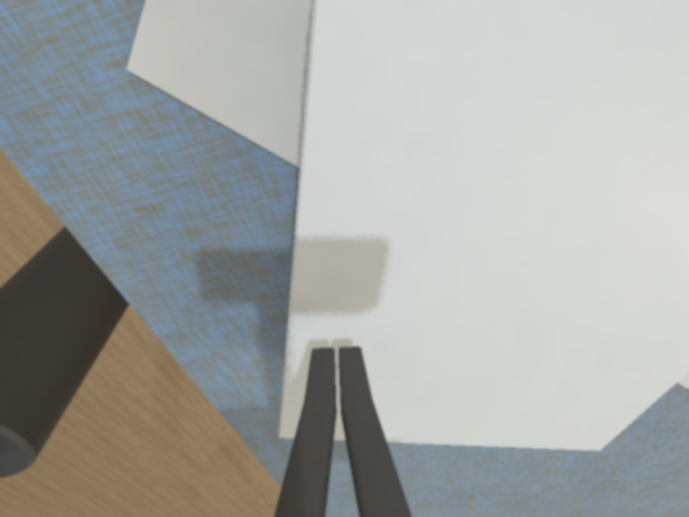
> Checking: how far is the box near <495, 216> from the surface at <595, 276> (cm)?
4.8 cm
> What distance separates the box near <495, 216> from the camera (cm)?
11.3 cm
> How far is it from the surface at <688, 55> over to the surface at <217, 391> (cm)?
26.3 cm
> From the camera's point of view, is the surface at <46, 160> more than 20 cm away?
No
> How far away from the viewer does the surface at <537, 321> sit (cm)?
14.1 cm
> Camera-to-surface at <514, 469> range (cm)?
32.8 cm
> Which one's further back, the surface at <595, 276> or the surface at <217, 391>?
The surface at <217, 391>
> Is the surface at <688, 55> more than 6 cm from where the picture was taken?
Yes
